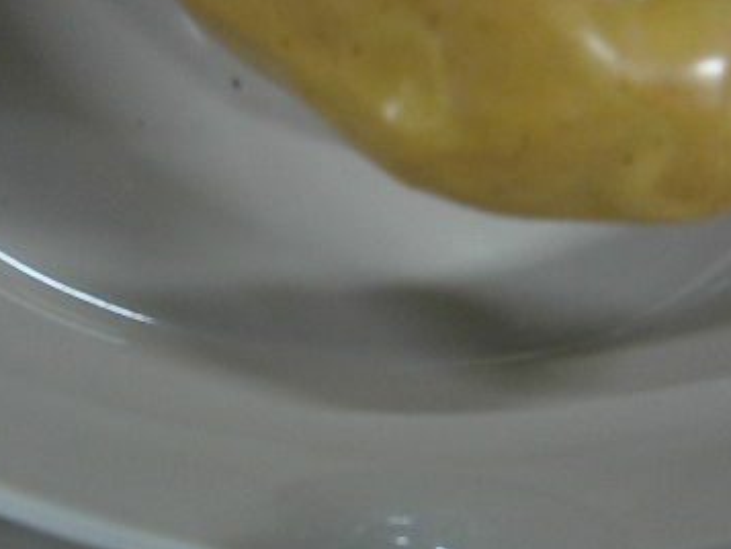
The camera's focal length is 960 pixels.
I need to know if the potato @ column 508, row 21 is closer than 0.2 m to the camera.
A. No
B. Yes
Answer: B
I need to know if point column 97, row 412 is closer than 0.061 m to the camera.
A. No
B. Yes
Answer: A
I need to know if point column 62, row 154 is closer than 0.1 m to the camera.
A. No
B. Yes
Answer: A
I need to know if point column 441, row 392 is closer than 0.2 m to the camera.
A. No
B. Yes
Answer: B
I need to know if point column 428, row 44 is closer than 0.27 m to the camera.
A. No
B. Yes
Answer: B
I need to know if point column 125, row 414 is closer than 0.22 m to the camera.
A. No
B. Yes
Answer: B
